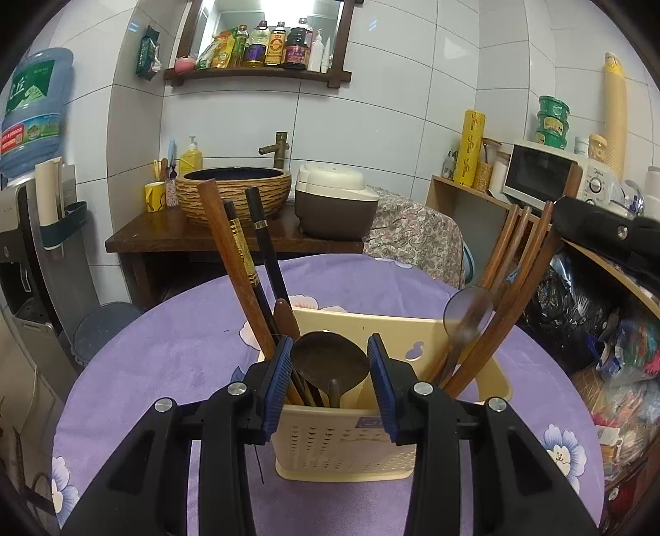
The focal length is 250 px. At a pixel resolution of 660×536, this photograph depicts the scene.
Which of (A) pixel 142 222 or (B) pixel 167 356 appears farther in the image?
(A) pixel 142 222

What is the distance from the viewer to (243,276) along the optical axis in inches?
4.01

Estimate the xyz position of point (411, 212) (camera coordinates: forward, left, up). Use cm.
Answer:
(71.8, -24.4, 19.4)

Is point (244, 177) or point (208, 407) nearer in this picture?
point (208, 407)

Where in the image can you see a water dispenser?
(29,231)

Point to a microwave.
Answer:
[545,177]

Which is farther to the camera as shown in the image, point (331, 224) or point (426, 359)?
point (331, 224)

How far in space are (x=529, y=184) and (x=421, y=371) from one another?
915 mm

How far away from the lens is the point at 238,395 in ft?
0.240

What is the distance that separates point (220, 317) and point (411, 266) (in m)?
0.406

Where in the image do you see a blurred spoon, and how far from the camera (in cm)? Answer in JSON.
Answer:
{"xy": [468, 307], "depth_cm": 14.1}

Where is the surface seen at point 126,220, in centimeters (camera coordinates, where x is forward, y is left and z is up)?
(63.9, 69.8, 19.2)

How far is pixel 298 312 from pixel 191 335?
236 mm

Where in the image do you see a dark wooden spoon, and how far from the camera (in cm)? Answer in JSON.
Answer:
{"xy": [329, 361], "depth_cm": 11.5}

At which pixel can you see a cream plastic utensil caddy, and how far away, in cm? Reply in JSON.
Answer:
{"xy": [351, 445], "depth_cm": 12.1}

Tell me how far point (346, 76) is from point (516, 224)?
3.281 ft

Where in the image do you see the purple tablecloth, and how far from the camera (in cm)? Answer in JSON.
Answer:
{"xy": [173, 351], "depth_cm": 27.4}

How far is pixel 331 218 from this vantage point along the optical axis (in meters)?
0.634

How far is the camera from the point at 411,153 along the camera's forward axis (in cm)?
104.9

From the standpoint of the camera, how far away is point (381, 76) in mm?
833

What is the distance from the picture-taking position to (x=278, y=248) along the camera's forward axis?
654mm

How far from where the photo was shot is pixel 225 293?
0.391m

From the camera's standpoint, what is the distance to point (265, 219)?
131 mm
